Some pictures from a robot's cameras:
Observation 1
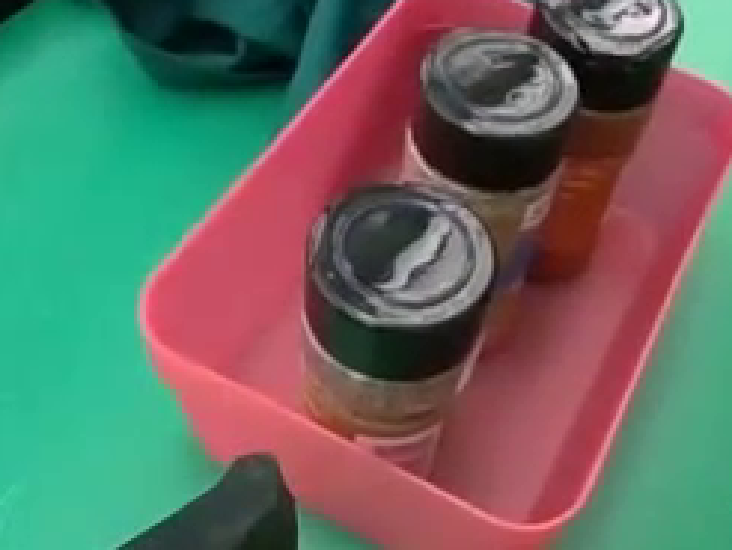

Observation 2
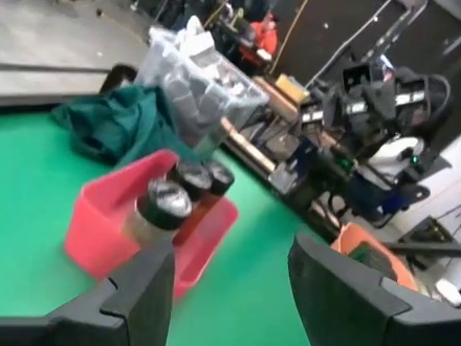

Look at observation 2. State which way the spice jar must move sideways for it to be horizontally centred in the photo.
Right

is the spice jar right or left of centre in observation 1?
Right

